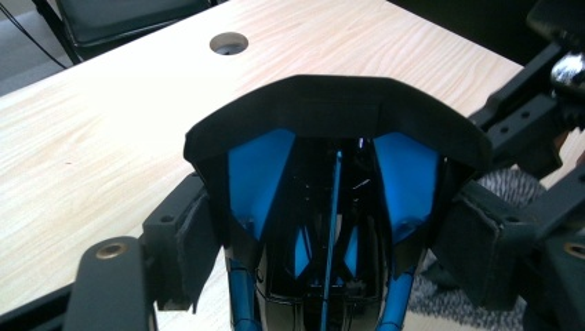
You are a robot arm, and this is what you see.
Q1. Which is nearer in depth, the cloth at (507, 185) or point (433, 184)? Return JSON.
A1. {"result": "point (433, 184)"}

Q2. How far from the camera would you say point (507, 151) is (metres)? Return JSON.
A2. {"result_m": 0.137}

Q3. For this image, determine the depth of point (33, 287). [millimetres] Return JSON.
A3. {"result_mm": 213}

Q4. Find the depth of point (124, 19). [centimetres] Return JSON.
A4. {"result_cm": 78.6}

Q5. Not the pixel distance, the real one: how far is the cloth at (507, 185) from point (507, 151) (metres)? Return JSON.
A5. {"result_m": 0.018}

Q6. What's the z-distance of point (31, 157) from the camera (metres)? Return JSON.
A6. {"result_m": 0.272}

